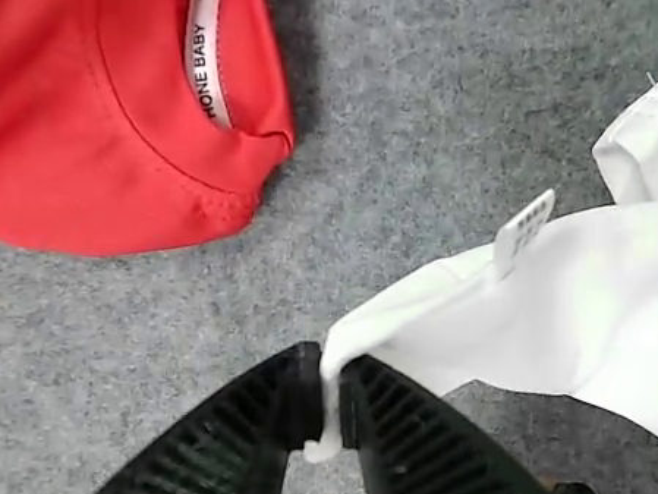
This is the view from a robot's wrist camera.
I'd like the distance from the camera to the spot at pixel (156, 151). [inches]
7.5 inches, roughly.
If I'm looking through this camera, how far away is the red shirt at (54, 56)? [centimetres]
17.8 centimetres, roughly.
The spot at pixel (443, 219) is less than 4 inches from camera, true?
No.
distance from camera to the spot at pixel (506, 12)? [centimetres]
The depth is 19.3 centimetres.
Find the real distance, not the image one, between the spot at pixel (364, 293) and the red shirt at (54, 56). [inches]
4.5 inches or so.
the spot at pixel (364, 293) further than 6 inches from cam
Yes.
